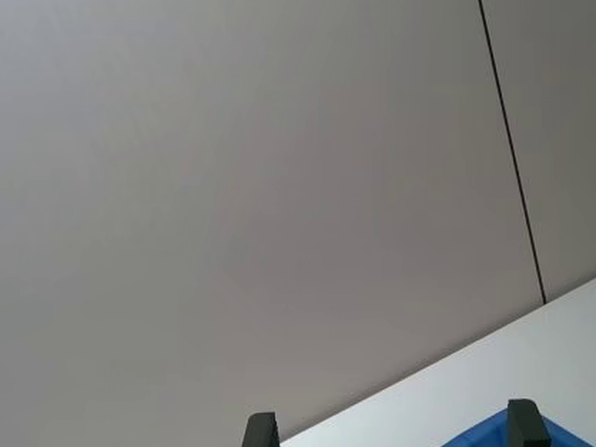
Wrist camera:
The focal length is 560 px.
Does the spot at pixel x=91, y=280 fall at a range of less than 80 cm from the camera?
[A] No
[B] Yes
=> [B]
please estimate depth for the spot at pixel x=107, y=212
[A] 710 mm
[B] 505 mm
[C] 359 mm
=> [B]
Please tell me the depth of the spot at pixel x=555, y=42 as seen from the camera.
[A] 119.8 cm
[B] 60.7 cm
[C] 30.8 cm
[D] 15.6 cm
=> [B]
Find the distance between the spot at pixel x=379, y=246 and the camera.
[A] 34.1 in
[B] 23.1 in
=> [B]
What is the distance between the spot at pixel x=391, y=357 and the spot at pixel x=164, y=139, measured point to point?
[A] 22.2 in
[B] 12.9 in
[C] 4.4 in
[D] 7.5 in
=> [B]
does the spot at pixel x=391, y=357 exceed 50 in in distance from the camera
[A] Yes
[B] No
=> [B]
